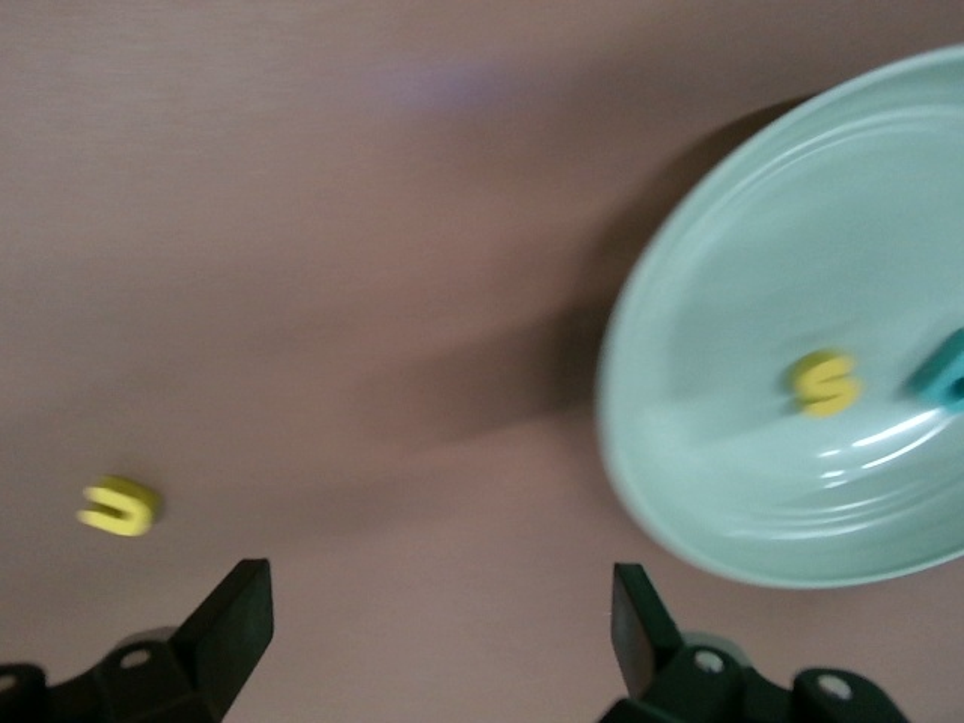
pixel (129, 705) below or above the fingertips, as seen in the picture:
below
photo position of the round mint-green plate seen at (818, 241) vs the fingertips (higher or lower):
higher
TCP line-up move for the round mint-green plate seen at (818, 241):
12.3 centimeters right, then 9.7 centimeters up
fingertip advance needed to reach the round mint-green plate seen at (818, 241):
4.1 centimeters
